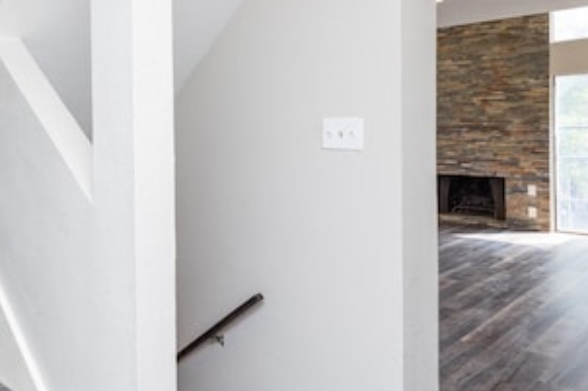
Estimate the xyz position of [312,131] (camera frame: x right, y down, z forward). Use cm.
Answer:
(6, -26, 235)

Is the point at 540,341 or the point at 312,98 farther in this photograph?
the point at 540,341

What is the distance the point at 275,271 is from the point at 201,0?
3.96ft

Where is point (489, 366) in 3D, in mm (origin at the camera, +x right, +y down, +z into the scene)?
(1103, 988, 3884)

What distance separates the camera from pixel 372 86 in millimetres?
2164

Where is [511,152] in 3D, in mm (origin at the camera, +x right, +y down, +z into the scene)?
(2791, -627, 8455)

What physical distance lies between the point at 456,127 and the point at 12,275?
7951mm

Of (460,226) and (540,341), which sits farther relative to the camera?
(460,226)

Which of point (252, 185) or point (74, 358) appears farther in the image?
point (252, 185)

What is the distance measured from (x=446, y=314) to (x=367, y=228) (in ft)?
9.26

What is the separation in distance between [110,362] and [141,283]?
0.25 metres

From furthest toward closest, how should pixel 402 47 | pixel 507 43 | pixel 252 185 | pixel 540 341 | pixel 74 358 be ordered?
1. pixel 507 43
2. pixel 540 341
3. pixel 252 185
4. pixel 402 47
5. pixel 74 358

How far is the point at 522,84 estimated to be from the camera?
8.28 metres

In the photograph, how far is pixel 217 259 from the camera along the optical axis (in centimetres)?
282

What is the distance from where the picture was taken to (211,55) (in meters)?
2.64

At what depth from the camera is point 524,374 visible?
380 centimetres

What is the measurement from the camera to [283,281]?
255 cm

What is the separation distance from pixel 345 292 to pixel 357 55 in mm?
904

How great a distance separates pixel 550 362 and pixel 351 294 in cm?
222

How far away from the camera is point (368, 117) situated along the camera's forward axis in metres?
2.19

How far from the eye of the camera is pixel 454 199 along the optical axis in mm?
9302

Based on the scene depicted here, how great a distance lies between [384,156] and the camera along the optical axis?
217 cm

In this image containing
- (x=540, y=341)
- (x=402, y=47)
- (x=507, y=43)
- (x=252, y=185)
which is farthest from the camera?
(x=507, y=43)
